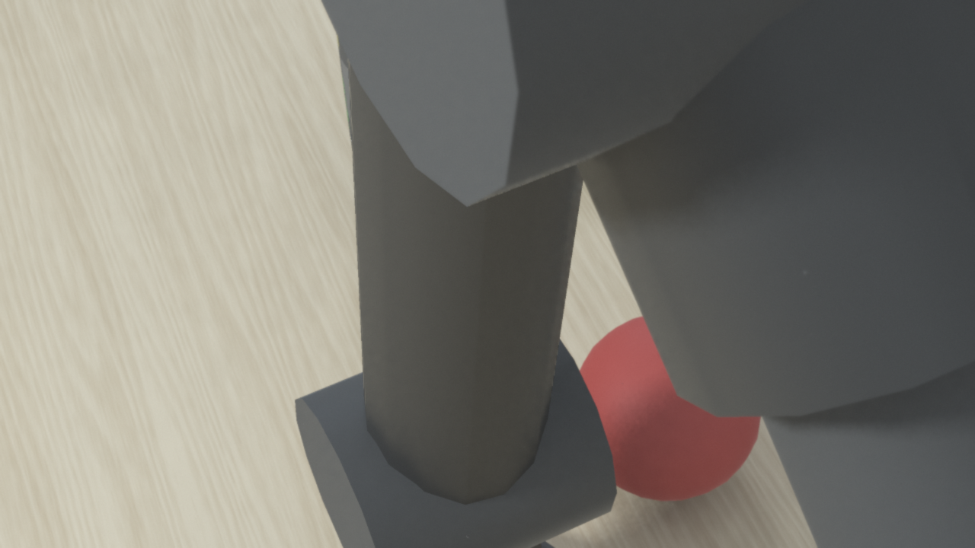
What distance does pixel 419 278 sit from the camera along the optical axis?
1.429 ft

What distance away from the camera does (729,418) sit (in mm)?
701

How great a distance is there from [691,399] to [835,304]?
0.100 feet

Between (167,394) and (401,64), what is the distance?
61.1 centimetres

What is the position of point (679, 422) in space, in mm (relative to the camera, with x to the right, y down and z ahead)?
(78, 60, 695)

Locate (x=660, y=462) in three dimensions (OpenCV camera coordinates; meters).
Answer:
(0.070, 0.077, 0.700)

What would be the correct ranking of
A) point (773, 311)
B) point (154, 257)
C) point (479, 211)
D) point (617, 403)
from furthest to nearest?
point (154, 257) → point (617, 403) → point (479, 211) → point (773, 311)

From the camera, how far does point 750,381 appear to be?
0.20 metres

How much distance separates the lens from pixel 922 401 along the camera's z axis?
200mm

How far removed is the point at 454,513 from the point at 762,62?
1.239ft

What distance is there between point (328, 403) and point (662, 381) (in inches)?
7.38

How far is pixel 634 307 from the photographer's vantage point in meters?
0.82

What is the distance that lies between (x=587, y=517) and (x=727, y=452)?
0.14 m

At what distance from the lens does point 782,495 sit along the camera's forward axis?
0.75m

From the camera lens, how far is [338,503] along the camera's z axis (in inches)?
22.65

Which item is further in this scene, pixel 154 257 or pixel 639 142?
pixel 154 257

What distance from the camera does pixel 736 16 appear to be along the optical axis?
0.577 ft

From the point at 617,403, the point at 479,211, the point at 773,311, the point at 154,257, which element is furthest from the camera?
the point at 154,257

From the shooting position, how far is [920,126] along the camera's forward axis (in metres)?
0.18

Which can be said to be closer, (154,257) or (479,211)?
(479,211)

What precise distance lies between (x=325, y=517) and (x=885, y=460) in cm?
56.2

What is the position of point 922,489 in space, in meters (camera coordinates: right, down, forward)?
(0.052, 0.026, 0.204)

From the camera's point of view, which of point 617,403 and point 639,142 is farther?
point 617,403
